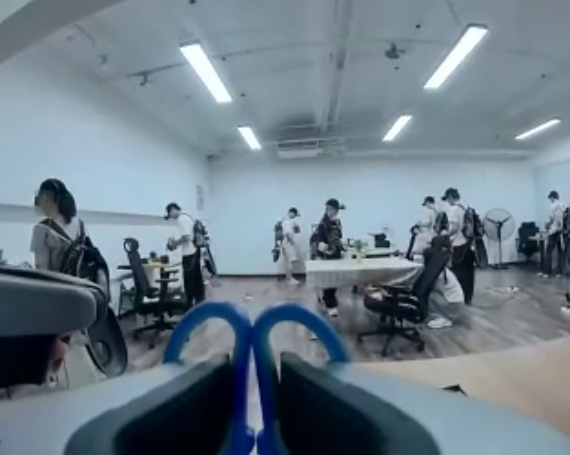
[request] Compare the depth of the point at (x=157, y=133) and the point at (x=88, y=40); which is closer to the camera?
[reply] the point at (x=88, y=40)
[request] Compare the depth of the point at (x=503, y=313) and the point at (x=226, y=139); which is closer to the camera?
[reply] the point at (x=503, y=313)
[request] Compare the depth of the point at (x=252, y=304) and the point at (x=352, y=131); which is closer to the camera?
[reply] the point at (x=252, y=304)
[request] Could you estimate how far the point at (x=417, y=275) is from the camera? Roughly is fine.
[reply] about 2.7 metres
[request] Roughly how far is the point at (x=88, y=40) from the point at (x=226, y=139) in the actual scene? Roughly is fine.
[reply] about 3.7 metres
